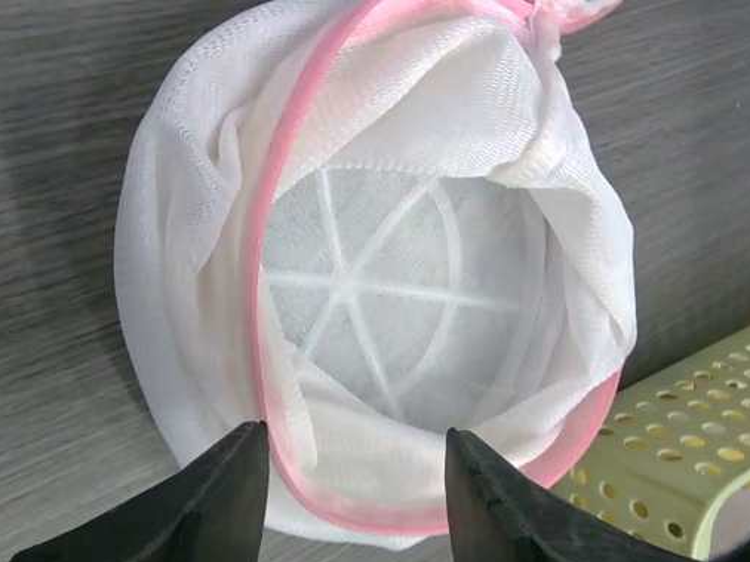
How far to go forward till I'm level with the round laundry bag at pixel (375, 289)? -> 3.0 in in the pointing direction.
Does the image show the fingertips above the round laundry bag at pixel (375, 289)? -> No.
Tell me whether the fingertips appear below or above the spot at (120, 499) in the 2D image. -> In the 2D image, the fingertips are above the spot at (120, 499).
